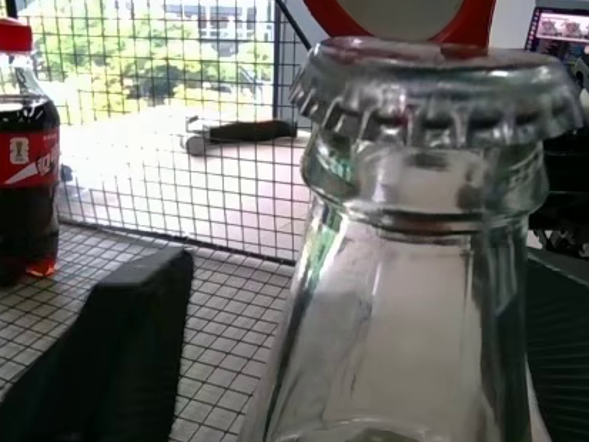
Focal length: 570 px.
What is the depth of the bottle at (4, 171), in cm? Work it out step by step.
Physical size ~ 15.8 cm
Edge pixels: (4, 19), (4, 285)
Apparent size = 285 - 19 = 266 px
Distance from the camera = focal length * physical size / apparent size = 570 * 15.8 / 266 = 33.9 cm
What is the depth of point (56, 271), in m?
0.371
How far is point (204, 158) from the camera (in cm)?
62.3
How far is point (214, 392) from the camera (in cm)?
26.6
